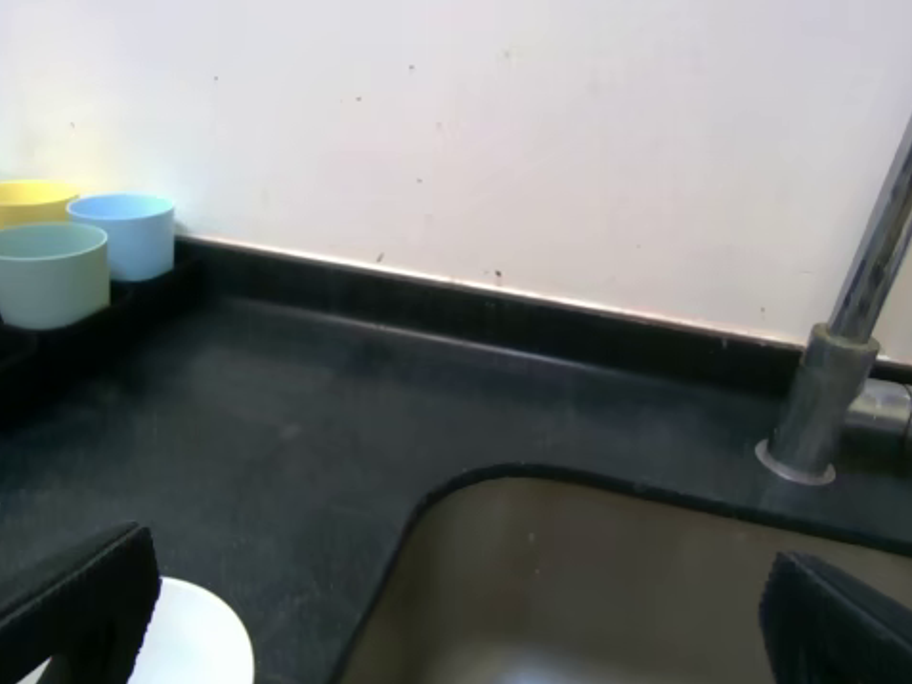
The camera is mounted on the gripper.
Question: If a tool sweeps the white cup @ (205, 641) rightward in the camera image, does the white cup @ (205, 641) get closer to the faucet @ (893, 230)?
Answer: Yes

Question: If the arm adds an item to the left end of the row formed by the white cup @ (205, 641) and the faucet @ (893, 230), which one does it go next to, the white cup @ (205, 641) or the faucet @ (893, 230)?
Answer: The white cup

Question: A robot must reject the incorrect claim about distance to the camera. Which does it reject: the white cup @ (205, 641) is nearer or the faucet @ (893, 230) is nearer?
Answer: The faucet is nearer

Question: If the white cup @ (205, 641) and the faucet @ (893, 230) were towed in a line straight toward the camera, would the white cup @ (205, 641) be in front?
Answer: Yes

